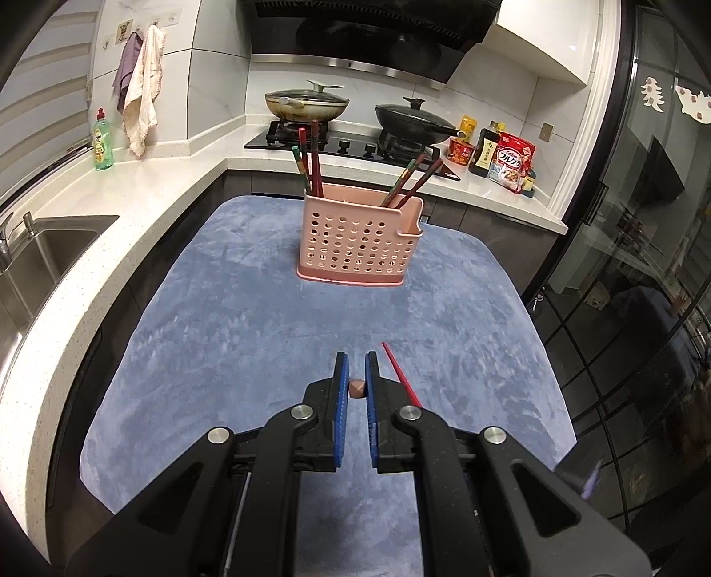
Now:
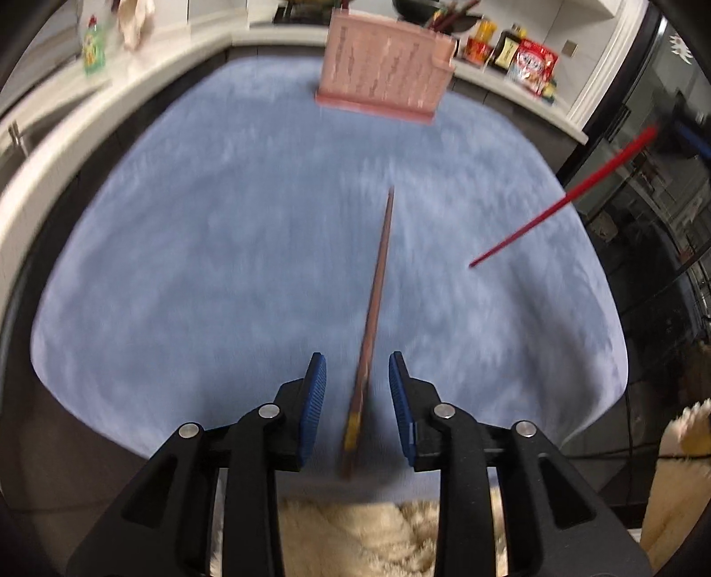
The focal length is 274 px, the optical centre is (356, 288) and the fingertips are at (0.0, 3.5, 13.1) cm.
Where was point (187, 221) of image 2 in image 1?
[202, 410]
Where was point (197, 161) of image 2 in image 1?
[202, 347]
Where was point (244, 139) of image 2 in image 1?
[237, 327]
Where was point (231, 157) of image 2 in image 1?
[229, 347]
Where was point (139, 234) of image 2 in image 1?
[165, 413]
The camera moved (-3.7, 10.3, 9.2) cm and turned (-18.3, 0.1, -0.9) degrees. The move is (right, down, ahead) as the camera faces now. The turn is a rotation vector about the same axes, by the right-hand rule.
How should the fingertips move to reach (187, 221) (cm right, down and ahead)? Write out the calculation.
Match in image 1: (202, 410)
Lens distortion: too large to triangulate
Depth by eye ~ 18.5 cm
Right of the camera ~ -13.5 cm
Down from the camera ~ -5.3 cm
From the fingertips = (right, down, depth) - fingertips = (-13.5, -5.3, 18.5) - (0.0, 3.5, 13.1) = (-13.5, -8.8, 5.4) cm
Is that point where the fingertips would close? no
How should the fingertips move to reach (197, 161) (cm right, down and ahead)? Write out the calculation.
Match in image 1: (202, 347)
Lens distortion: too large to triangulate
Depth by eye ~ 22.0 cm
Right of the camera ~ -16.0 cm
Down from the camera ~ -12.8 cm
From the fingertips = (right, down, depth) - fingertips = (-16.0, -12.8, 22.0) - (0.0, 3.5, 13.1) = (-16.0, -16.3, 8.9) cm
Is that point where the fingertips would close? no
